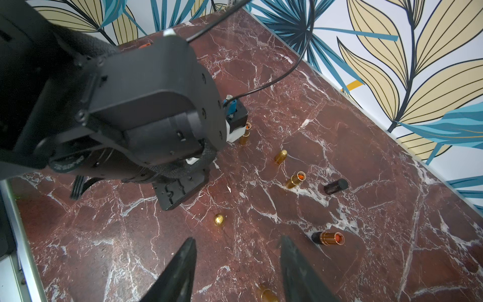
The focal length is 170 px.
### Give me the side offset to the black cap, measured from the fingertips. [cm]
right: 19.7 centimeters

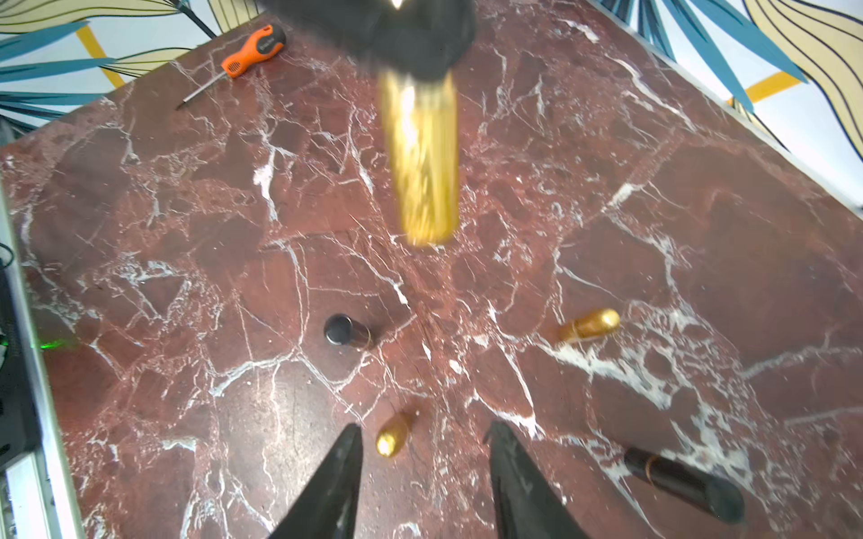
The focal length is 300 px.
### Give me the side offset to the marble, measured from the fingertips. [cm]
left: 22.9 centimeters

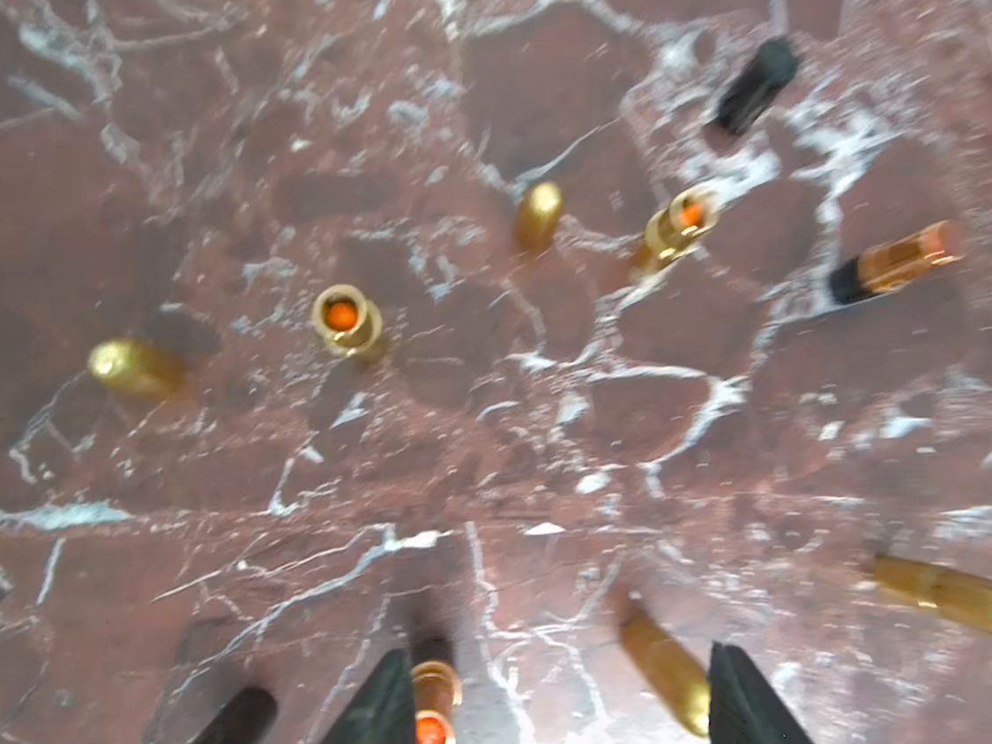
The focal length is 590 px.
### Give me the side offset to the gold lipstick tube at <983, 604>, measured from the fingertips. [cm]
right: 15.6 centimeters

